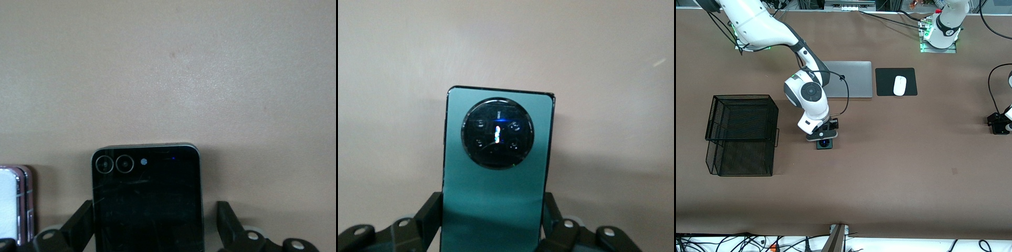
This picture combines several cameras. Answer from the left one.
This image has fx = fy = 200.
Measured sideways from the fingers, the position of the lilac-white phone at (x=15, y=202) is 90 mm to the left.
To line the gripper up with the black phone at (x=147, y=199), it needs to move 4 mm to the left.
